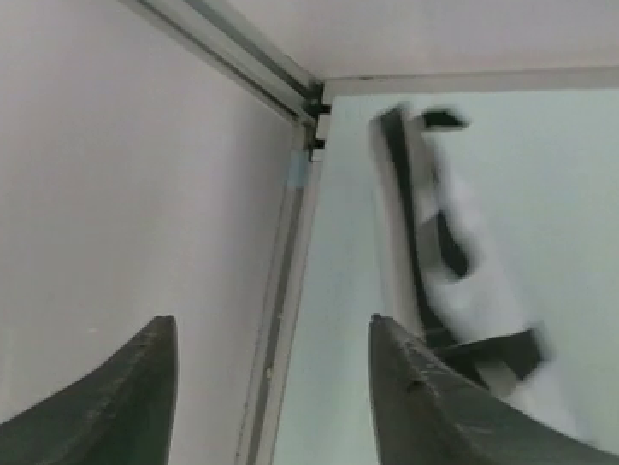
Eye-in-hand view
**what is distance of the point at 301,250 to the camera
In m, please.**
About 0.515 m.

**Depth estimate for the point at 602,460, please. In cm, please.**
About 7.1 cm.

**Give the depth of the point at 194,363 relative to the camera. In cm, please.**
About 48.8 cm.

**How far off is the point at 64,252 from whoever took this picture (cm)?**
About 37.8 cm.

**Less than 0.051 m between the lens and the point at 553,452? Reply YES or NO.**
NO.

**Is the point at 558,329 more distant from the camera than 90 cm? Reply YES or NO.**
NO.

